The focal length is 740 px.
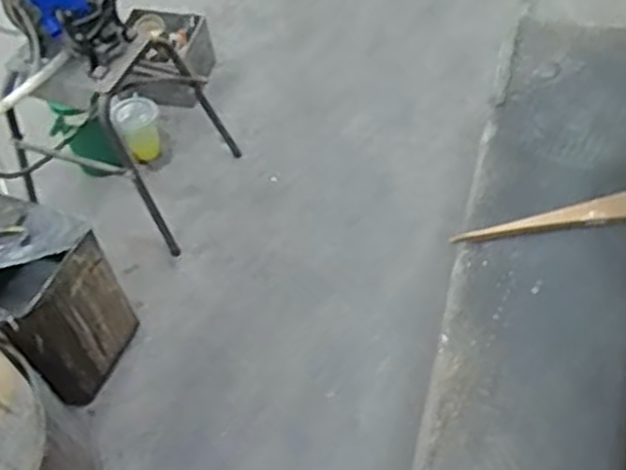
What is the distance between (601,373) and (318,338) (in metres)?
0.730

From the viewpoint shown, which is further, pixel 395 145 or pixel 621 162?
pixel 395 145

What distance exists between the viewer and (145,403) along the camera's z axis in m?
1.617

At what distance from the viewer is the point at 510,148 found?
4.660 feet

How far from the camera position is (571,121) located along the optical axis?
4.795 feet

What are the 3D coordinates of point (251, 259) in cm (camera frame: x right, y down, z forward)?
(-14.3, 6.0, 179.2)

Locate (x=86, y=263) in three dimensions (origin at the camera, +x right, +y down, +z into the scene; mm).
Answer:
(-427, 56, 1484)

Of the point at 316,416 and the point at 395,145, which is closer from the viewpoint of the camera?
the point at 316,416

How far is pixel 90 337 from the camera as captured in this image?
4.899 feet

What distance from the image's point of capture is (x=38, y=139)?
1.746 metres

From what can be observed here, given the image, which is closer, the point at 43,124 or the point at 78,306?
the point at 78,306

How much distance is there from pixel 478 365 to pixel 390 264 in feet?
2.044

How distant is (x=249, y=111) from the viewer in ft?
6.721

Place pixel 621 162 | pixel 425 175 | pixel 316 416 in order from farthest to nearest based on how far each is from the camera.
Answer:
pixel 425 175 > pixel 316 416 > pixel 621 162

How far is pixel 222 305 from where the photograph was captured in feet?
5.726

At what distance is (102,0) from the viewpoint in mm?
1519

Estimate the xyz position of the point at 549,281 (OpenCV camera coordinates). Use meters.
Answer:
(0.396, 0.077, 1.210)

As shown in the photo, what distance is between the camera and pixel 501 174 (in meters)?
1.382

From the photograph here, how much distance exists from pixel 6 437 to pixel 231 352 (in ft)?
1.707

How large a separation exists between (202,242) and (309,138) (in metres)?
0.413

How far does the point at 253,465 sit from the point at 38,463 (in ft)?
1.270

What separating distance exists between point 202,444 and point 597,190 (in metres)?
0.934

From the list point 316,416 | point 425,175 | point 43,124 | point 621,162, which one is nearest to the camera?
point 621,162
